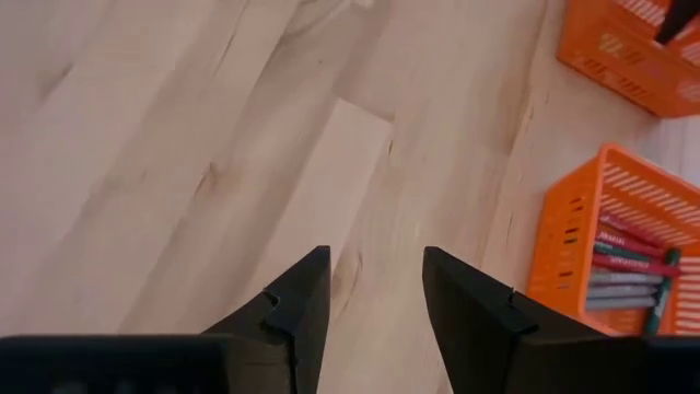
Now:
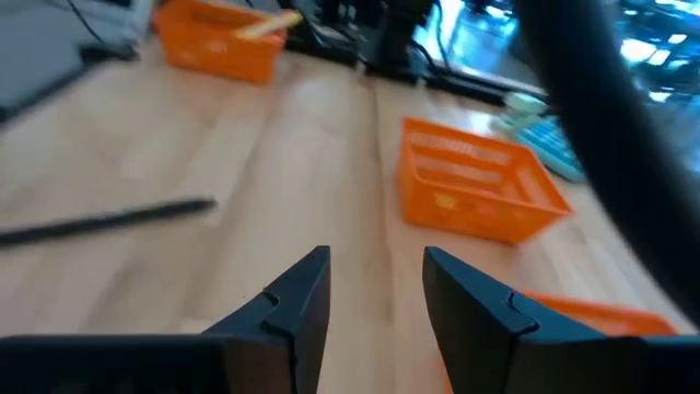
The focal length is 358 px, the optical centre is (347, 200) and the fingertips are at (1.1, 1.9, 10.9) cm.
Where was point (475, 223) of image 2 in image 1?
[629, 81]
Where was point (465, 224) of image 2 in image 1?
[618, 79]
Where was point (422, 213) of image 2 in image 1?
[576, 52]
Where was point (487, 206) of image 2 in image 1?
[653, 62]
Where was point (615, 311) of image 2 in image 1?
out of view
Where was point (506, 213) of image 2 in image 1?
[671, 80]
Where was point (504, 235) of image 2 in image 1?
[654, 105]
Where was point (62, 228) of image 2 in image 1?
out of view
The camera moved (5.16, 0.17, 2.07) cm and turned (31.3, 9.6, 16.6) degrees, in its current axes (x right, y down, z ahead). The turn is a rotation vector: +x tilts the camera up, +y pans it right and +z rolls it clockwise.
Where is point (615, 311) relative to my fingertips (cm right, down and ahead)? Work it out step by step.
Same point in image 1: out of view, so can't triangulate
Depth: about 23.2 cm
Right of the camera: about 17.6 cm
Down from the camera: about 7.3 cm
Offset = (right, down, depth) - fingertips = (17.6, 7.3, 23.2) - (1.1, 1.9, 10.9) = (16.5, 5.4, 12.3) cm
Between the fingers? no
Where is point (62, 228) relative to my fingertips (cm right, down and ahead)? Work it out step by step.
Same point in image 1: out of view, so can't triangulate
Depth: about 23.4 cm
Right of the camera: about -18.9 cm
Down from the camera: about 1.8 cm
Offset = (right, down, depth) - fingertips = (-18.9, 1.8, 23.4) - (1.1, 1.9, 10.9) = (-20.0, -0.1, 12.5) cm
Between the fingers? no
